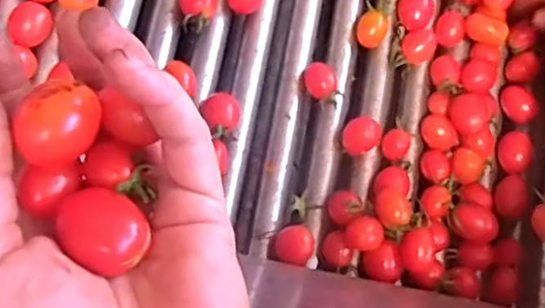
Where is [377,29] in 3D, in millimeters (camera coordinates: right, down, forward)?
(77, -91, 473)

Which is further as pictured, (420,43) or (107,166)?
(420,43)

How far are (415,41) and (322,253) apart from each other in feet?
0.565

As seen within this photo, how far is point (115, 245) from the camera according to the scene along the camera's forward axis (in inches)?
8.02

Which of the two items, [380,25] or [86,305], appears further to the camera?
[380,25]

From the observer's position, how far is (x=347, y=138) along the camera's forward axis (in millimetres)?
451

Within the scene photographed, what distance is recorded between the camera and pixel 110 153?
0.733 feet

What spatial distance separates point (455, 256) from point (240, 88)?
19.2 cm

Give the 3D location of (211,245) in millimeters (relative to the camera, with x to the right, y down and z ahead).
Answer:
(-19, 29, 206)

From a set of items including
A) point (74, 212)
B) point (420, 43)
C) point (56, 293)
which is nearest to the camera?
point (56, 293)

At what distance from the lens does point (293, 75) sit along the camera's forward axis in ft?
1.512

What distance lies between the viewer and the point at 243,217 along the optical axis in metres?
0.432

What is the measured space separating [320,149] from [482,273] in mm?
145

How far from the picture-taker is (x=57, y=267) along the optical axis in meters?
0.190

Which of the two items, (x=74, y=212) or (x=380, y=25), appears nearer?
(x=74, y=212)

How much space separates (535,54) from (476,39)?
0.172 feet

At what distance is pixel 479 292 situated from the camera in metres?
0.448

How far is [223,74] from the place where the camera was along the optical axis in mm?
461

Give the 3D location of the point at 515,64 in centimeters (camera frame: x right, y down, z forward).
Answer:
(19.1, -7.0, 50.1)

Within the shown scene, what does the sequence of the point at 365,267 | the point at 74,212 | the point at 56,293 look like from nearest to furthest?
the point at 56,293, the point at 74,212, the point at 365,267

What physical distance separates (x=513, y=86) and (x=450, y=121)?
0.224ft

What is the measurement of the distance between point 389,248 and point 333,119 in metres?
0.098

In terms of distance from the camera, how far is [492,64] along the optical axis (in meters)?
0.476
